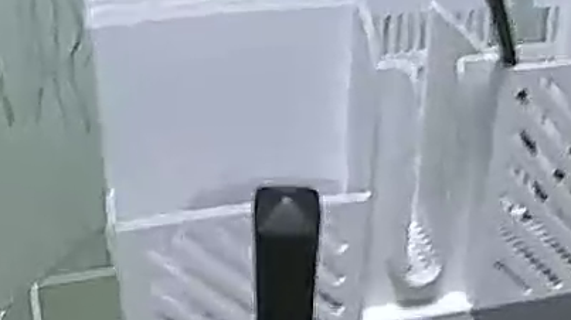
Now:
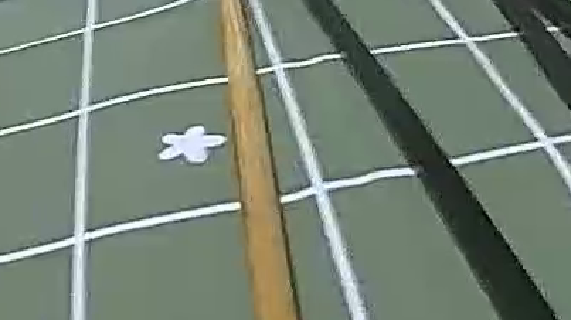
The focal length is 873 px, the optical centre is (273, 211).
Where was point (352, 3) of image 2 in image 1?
out of view
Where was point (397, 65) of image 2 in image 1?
out of view
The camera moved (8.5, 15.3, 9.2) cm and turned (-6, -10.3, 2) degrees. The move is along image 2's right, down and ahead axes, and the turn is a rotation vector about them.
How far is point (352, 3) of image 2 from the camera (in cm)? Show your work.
Same point in image 1: out of view, so can't triangulate
Estimated depth ≈ 23.8 cm
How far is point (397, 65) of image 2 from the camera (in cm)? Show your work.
Same point in image 1: out of view, so can't triangulate
Estimated depth ≈ 20.6 cm
